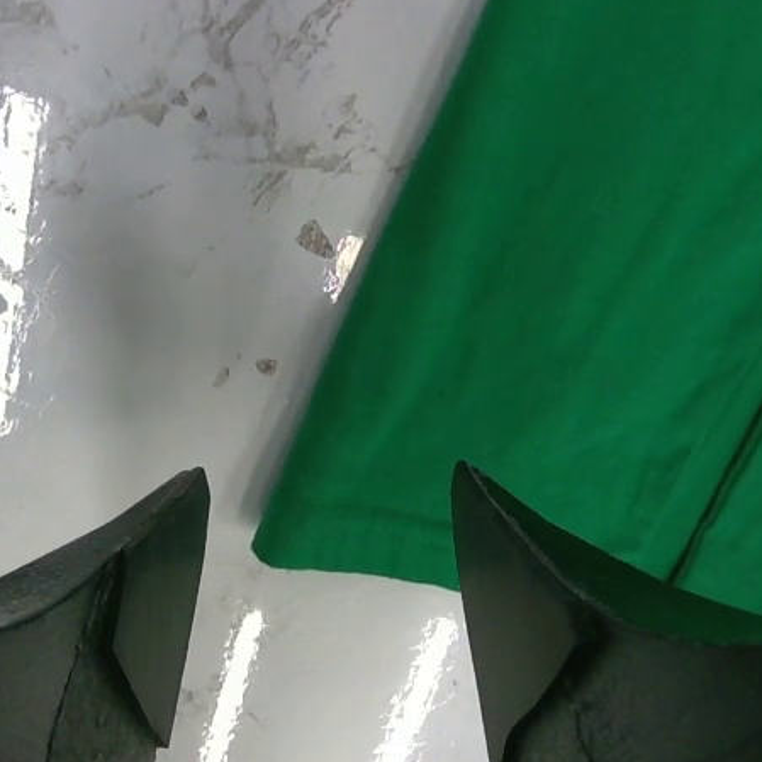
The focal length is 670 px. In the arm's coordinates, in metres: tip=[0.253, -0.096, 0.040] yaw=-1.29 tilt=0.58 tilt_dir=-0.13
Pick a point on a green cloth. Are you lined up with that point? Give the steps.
Green cloth: at (608, 308)
Spot straight below the gripper: (301, 440)
Offset right in the picture: about 0.087 m
Offset up in the picture: about 0.030 m
Picture right, in the arm's axes = (cos(yaw), sin(yaw)) = (cos(-1.29), sin(-1.29)) = (0.277, -0.961)
Picture up, in the arm's axes = (-sin(yaw), cos(yaw)) = (0.961, 0.277)
Move = offset right * picture right + offset up * picture up = 0.087 * (0.277, -0.961) + 0.030 * (0.961, 0.277) = (0.053, -0.075) m
Target = tip + move = (0.253, -0.096) + (0.053, -0.075) = (0.306, -0.171) m
Length of the move = sqrt(0.053^2 + (-0.075)^2) = 0.092 m
Lined up (within 0.02 m)? 0.092 >= 0.02, so no
